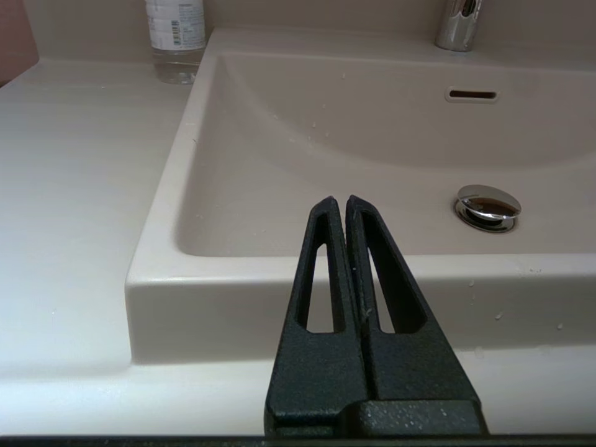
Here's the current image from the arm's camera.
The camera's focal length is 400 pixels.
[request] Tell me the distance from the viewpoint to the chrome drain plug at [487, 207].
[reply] 17.2 in
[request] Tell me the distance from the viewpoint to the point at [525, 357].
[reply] 8.6 in
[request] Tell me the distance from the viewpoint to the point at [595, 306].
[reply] 8.1 in
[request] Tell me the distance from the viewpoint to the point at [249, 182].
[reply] 14.6 in
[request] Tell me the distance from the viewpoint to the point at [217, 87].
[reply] 15.2 in
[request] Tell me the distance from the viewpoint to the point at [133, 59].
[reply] 21.6 in
